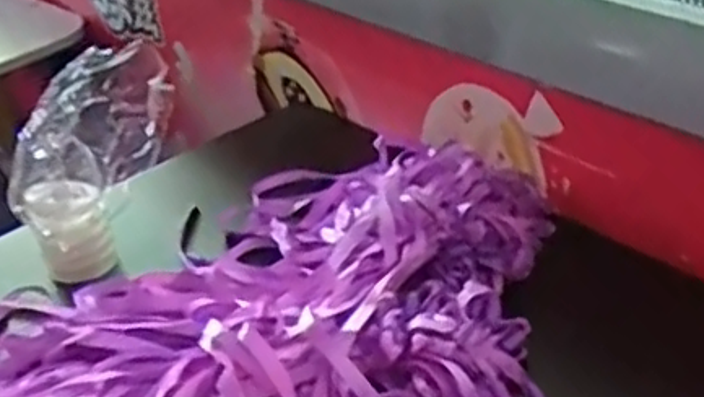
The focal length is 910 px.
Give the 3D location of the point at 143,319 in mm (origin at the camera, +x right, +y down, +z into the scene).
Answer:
(-133, 77, 590)

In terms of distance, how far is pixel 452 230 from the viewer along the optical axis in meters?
0.603

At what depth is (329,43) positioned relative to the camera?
32.84 inches

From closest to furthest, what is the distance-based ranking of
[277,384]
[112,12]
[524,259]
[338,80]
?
[277,384] < [524,259] < [338,80] < [112,12]

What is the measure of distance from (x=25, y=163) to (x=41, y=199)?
6.5 centimetres

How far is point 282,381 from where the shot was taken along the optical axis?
52.2 centimetres

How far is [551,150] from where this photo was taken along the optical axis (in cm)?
65.9

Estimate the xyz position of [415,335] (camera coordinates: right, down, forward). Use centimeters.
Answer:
(3.6, 7.9, 52.4)

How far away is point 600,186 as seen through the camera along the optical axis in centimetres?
67.0

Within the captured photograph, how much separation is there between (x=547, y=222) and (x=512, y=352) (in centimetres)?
15.0

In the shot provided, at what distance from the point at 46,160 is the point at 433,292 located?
0.256 meters

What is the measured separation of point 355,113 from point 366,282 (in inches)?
12.94

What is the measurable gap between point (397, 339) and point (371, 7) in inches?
43.01

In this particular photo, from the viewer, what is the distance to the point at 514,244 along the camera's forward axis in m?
0.605

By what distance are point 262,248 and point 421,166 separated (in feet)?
0.439

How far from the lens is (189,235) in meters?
0.728

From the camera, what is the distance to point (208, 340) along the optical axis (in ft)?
1.716

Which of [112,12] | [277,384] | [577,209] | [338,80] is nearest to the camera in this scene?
[277,384]

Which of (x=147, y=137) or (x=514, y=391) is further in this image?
(x=147, y=137)

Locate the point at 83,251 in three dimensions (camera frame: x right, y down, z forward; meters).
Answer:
(-0.193, 0.038, 0.666)

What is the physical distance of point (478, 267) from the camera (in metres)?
0.608

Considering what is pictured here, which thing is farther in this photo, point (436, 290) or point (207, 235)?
point (207, 235)

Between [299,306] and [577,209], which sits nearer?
[299,306]
